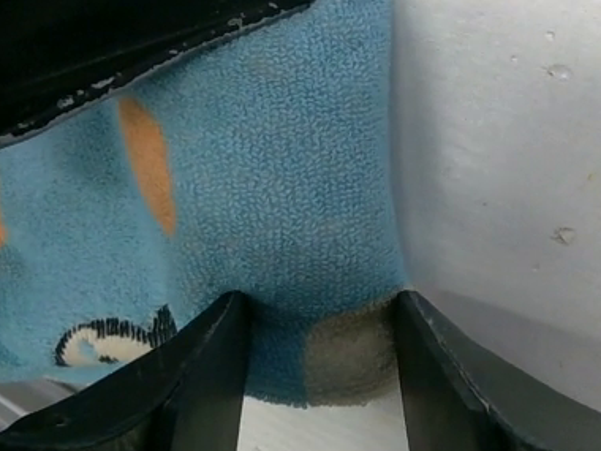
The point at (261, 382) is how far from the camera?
approx. 0.154m
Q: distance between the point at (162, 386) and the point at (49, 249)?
approx. 0.107m
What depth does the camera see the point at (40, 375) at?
approx. 0.191m
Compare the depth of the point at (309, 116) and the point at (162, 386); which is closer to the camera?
the point at (162, 386)
